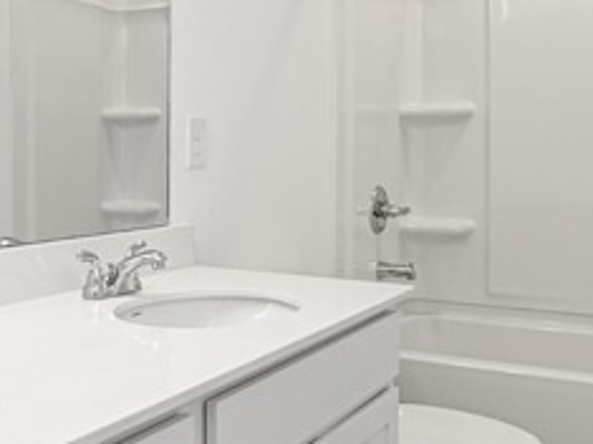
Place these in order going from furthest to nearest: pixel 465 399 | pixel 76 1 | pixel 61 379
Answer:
pixel 465 399 → pixel 76 1 → pixel 61 379

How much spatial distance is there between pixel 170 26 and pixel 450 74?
1.79 metres

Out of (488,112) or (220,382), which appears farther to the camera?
(488,112)

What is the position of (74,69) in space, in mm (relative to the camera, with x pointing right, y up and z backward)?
(-473, 324, -1687)

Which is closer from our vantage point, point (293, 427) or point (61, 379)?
point (61, 379)

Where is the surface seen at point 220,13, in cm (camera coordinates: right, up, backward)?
(-20, 55, -210)

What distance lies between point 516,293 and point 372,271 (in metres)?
0.70

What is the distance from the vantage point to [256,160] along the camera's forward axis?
2.31 m

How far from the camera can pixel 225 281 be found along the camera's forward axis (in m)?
1.82

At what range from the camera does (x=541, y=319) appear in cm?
334

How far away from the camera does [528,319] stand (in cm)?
336

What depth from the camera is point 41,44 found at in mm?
1596

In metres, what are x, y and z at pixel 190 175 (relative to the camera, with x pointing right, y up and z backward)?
(-0.26, 0.12, -2.01)

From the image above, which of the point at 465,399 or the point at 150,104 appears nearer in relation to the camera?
the point at 150,104

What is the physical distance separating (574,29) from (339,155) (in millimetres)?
1109

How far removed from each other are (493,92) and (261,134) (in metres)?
1.38

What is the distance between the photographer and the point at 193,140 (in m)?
2.01

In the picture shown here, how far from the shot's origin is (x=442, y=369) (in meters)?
2.73

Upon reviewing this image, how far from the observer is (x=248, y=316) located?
170 centimetres

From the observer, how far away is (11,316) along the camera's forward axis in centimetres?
137

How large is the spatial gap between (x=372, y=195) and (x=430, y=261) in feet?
1.96

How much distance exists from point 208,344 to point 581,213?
2.36 meters

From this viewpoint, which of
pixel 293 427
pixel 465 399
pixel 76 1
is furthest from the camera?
pixel 465 399
